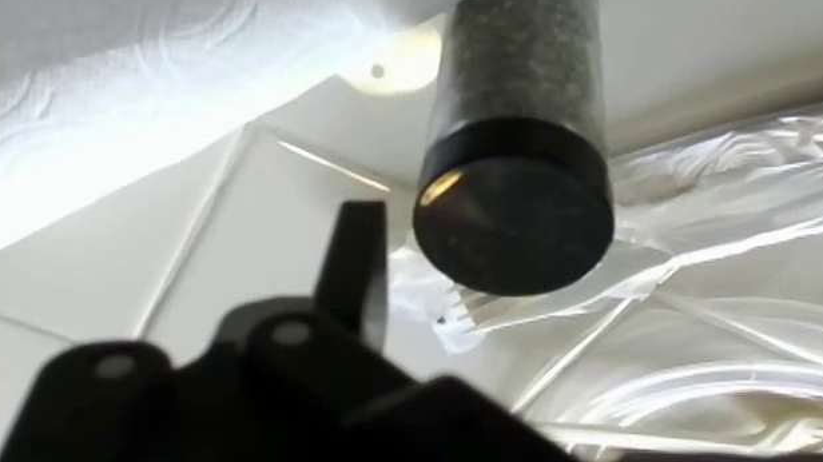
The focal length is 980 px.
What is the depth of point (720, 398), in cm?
38.0
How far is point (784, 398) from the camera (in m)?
0.382
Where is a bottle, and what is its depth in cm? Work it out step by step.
Position in the image: (527, 78)
Opposite edges: (431, 130), (603, 117)
Span in pixels = sqrt((603 - 431)**2 + (130 - 117)**2) = 172 px
True span ~ 3.9 cm
Depth = focal length * true span / span in pixels = 980 * 3.9 / 172 = 22.2 cm
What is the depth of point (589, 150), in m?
0.212
